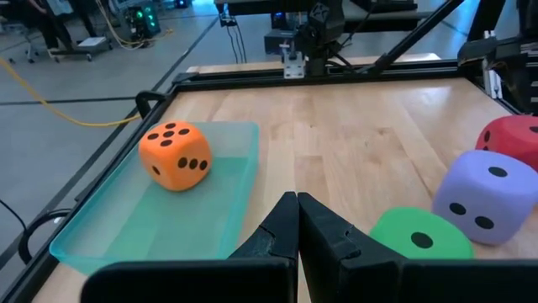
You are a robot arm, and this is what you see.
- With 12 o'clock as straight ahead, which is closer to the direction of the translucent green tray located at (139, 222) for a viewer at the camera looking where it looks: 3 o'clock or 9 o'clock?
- 9 o'clock
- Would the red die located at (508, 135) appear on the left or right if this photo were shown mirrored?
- left
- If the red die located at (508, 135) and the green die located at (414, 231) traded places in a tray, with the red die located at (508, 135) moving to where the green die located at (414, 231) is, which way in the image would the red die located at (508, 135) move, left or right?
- left
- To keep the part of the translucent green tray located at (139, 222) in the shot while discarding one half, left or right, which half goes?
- right
